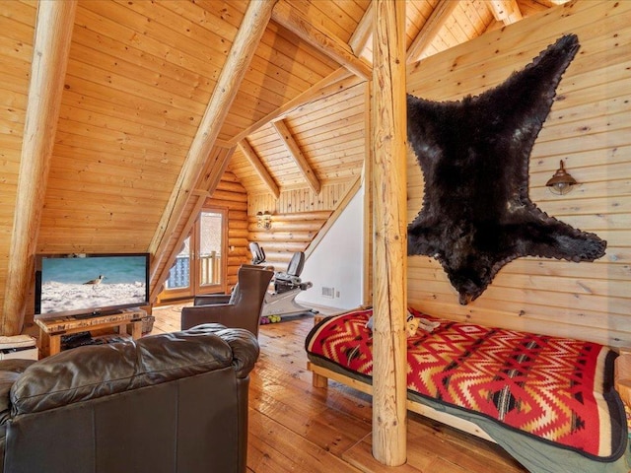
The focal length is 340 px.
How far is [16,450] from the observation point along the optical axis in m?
0.94

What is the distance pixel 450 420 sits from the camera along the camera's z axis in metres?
2.02

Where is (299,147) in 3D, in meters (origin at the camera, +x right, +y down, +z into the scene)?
(-0.29, -1.60, 6.05)

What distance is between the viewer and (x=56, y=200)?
124 inches

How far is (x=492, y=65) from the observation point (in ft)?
10.4

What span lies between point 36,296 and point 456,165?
4.35 meters

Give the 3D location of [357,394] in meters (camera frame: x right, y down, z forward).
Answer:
(0.34, 1.29, 2.75)

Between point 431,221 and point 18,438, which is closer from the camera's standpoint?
point 18,438

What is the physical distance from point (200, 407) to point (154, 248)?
11.2 ft

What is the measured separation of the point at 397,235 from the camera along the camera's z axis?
74.5 inches

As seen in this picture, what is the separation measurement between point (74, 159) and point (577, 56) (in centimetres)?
431

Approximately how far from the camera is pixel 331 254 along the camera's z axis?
5.86m

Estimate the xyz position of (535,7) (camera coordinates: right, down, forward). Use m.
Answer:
(3.12, -3.24, 4.77)

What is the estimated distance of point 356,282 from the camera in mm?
5441

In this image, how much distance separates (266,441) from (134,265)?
2.80 metres

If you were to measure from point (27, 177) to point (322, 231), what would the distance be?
13.8 feet

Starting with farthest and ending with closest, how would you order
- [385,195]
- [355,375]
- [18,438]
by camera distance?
1. [355,375]
2. [385,195]
3. [18,438]

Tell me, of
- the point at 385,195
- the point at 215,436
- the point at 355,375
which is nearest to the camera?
the point at 215,436

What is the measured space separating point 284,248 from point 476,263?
14.8 feet

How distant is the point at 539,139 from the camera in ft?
9.39

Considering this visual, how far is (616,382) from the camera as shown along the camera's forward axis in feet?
5.88

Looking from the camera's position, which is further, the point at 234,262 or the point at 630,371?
the point at 234,262
